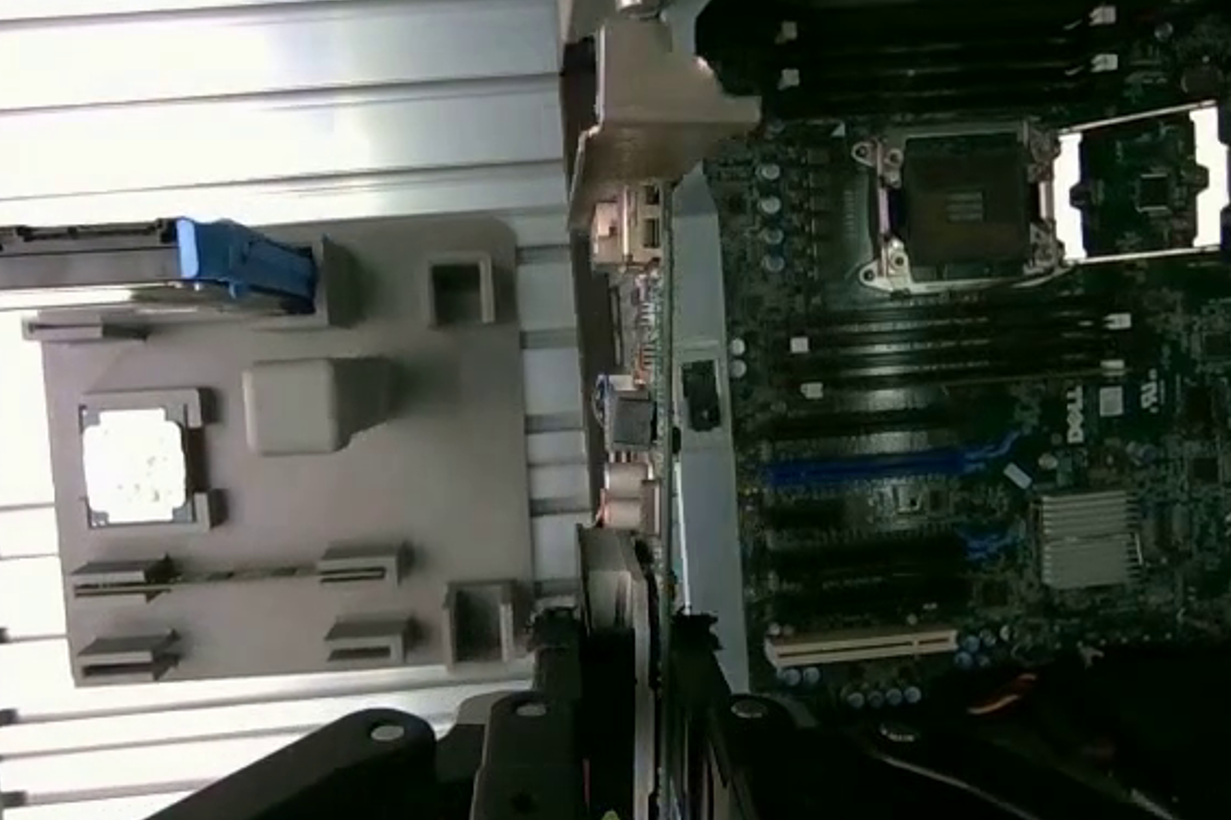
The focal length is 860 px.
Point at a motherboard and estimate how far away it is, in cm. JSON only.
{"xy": [998, 432], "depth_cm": 39.7}
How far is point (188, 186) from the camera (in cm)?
39.5
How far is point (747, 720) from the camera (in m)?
0.108
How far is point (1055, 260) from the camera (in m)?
0.391
